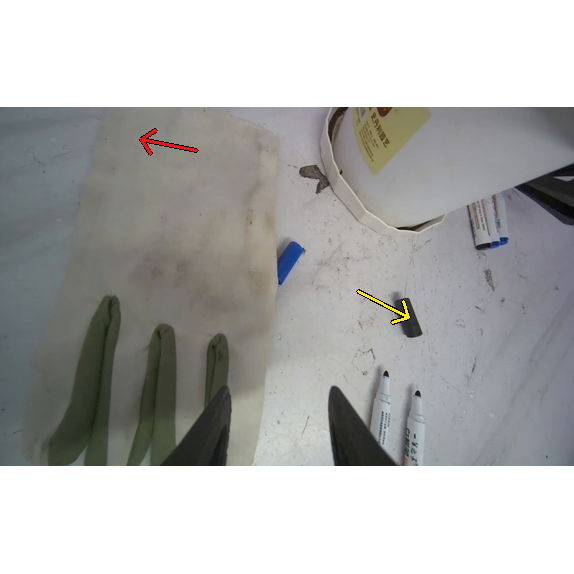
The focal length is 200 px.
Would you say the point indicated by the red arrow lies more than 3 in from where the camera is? yes
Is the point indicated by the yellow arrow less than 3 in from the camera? no
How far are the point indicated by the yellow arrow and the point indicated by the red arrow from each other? 10.3 in
